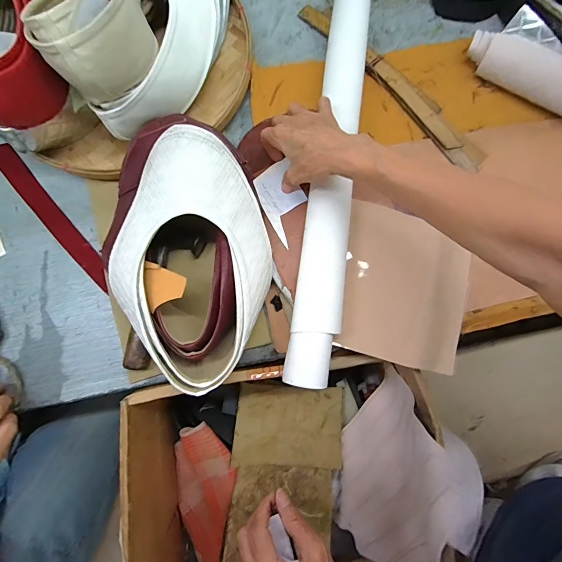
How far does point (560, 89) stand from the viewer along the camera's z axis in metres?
0.421

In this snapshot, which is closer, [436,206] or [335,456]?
[436,206]

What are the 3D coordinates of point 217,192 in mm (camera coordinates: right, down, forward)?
(-65, -92, 351)

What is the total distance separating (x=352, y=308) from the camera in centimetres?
40.1

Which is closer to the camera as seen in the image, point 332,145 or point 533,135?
point 332,145

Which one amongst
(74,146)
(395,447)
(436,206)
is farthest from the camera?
(395,447)

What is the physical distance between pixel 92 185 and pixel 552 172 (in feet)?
2.023

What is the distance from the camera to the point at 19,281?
17.40 inches

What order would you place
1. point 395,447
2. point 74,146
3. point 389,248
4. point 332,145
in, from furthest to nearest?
point 395,447, point 74,146, point 389,248, point 332,145

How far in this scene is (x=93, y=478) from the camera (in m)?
0.534

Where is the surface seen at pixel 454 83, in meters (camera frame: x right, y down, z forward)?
(0.249, -0.284, 0.460)

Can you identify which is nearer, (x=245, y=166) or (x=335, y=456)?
(x=245, y=166)

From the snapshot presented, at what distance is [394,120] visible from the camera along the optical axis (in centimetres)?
45.5

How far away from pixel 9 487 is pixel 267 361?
17.64 inches

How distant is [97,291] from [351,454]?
1.412 ft

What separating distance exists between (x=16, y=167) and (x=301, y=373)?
45.3 cm

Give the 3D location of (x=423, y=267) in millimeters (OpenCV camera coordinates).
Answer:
(180, -18, 417)

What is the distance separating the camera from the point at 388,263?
16.33 inches

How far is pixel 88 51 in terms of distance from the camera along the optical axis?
0.313m

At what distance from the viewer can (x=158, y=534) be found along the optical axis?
45.9cm

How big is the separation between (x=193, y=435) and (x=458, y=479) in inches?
13.86

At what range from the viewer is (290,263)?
1.331ft

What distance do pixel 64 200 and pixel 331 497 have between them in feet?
1.856
